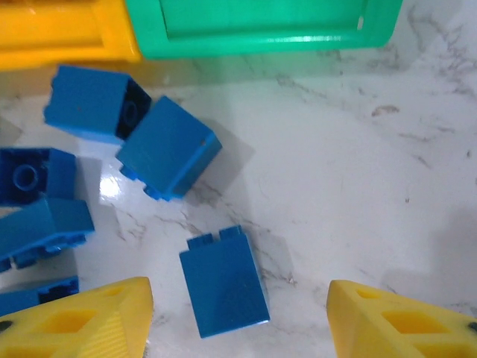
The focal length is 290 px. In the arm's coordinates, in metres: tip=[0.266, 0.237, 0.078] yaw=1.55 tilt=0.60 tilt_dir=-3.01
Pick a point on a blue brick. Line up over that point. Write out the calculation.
Blue brick: pixel (223, 280)
Where the gripper would land: (248, 277)
Offset right in the image ≈ -0.011 m
Offset up in the image ≈ -0.001 m
Image right, in the arm's axes = (cos(yaw), sin(yaw)) = (cos(1.55), sin(1.55)) = (0.021, 1.000)
Image up, in the arm's axes = (-sin(yaw), cos(yaw)) = (-1.000, 0.021)
Move = offset right * image right + offset up * image up = -0.011 * (0.021, 1.000) + (-0.001) * (-1.000, 0.021) = (0.001, -0.011) m
Goal = tip + move = (0.266, 0.237) + (0.001, -0.011) = (0.267, 0.226) m
Length of the move = sqrt(0.001^2 + (-0.011)^2) = 0.011 m
Already lined up (within 0.02 m)? 0.011 < 0.02, so yes
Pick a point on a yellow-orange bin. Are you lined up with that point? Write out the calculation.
Yellow-orange bin: pixel (59, 33)
Where the gripper would land: (248, 277)
Offset right in the image ≈ -0.091 m
Offset up in the image ≈ 0.113 m
Image right, in the arm's axes = (cos(yaw), sin(yaw)) = (cos(1.55), sin(1.55)) = (0.021, 1.000)
Image up, in the arm's axes = (-sin(yaw), cos(yaw)) = (-1.000, 0.021)
Move = offset right * image right + offset up * image up = -0.091 * (0.021, 1.000) + 0.113 * (-1.000, 0.021) = (-0.115, -0.089) m
Goal = tip + move = (0.266, 0.237) + (-0.115, -0.089) = (0.151, 0.148) m
Length of the move = sqrt((-0.115)^2 + (-0.089)^2) = 0.145 m
Lined up (within 0.02 m)? 0.145 >= 0.02, so no
